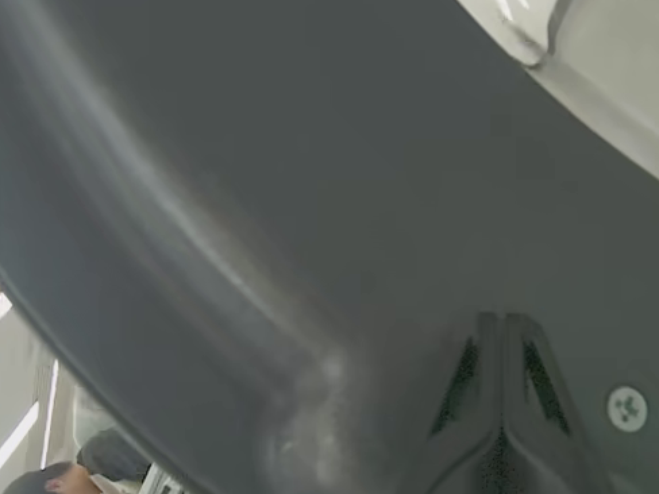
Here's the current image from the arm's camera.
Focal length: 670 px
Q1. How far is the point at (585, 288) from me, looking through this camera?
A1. roughly 12.1 cm

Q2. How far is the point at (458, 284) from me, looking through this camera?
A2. roughly 11.6 cm

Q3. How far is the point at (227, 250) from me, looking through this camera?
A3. roughly 11.7 cm

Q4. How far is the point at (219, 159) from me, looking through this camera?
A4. roughly 12.0 cm

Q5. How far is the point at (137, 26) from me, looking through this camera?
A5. roughly 12.6 cm

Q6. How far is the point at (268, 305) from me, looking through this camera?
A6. roughly 11.6 cm

